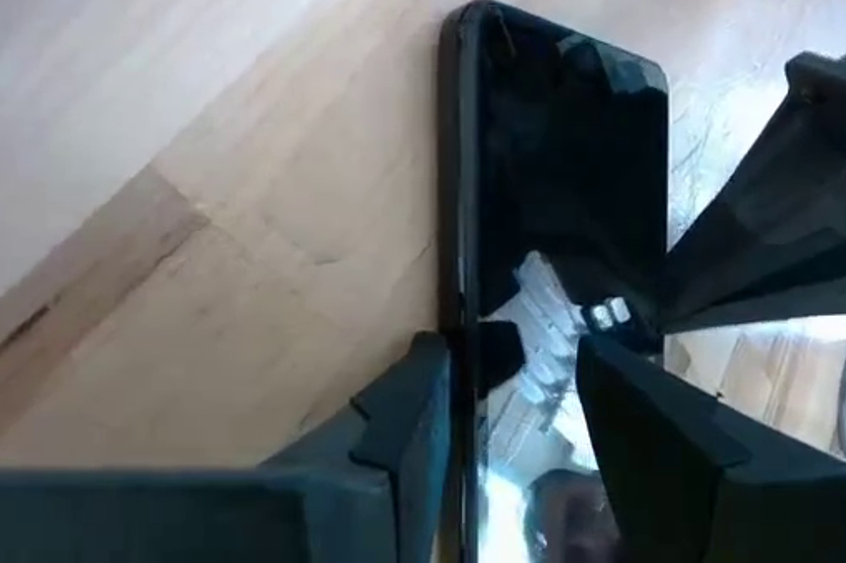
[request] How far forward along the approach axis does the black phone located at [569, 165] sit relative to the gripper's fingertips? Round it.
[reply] 2 centimetres
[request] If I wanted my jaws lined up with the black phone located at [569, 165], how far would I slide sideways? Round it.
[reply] right: 1 centimetre
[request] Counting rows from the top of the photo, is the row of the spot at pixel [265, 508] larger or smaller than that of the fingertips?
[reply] larger
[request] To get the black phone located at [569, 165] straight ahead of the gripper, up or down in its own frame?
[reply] up
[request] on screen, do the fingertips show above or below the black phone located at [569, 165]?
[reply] below
